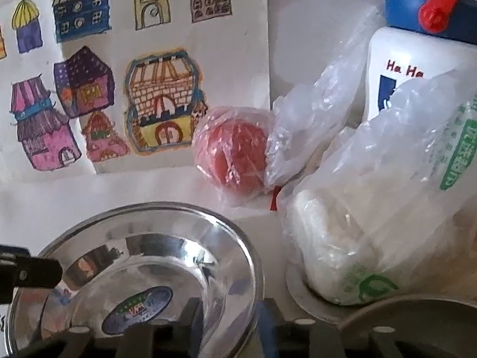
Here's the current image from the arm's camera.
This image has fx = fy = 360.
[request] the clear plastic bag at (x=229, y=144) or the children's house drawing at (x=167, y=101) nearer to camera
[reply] the clear plastic bag
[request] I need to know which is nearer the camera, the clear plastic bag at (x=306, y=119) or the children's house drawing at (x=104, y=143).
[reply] the clear plastic bag
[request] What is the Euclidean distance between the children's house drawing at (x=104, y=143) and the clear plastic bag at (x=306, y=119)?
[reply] about 8.4 inches
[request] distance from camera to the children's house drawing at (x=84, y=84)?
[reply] about 12.8 inches
